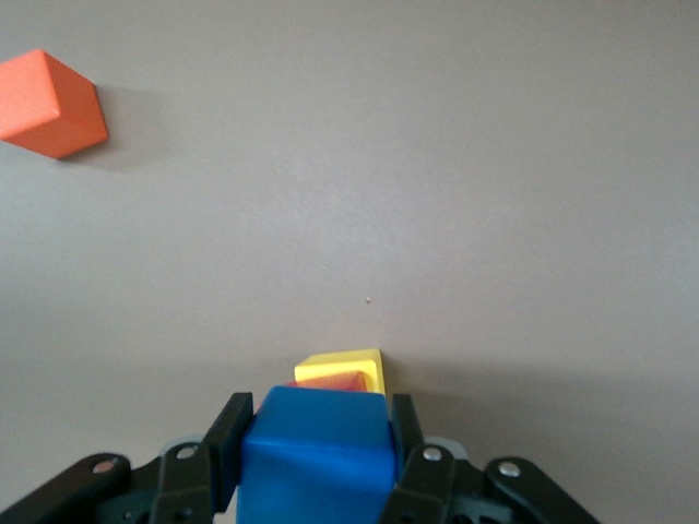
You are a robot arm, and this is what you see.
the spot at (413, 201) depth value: 11.7 inches
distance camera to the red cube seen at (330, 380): 9.1 inches
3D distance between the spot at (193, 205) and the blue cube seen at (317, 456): 9.4 inches
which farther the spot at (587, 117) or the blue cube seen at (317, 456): the spot at (587, 117)
